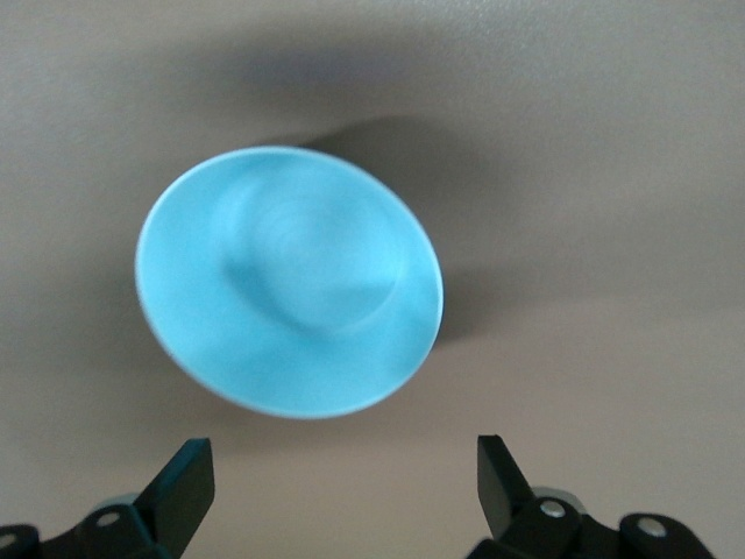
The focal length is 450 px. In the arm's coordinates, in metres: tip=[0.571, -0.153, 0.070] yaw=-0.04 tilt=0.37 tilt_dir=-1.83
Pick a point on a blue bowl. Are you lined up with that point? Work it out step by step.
Blue bowl: pixel (288, 276)
Where the gripper would land: (361, 350)
Offset right in the image ≈ -0.038 m
Offset up in the image ≈ 0.028 m
Image right, in the arm's axes = (cos(yaw), sin(yaw)) = (cos(-0.04), sin(-0.04)) = (0.999, -0.040)
Image up, in the arm's axes = (-sin(yaw), cos(yaw)) = (0.040, 0.999)
Move = offset right × image right + offset up × image up = -0.038 × (0.999, -0.040) + 0.028 × (0.040, 0.999) = (-0.037, 0.029) m
New position = tip + move = (0.571, -0.153) + (-0.037, 0.029) = (0.534, -0.124) m
Distance to move = √((-0.037)² + 0.029²) = 0.047 m
Lined up (within 0.02 m)? 0.047 ≥ 0.02, so no
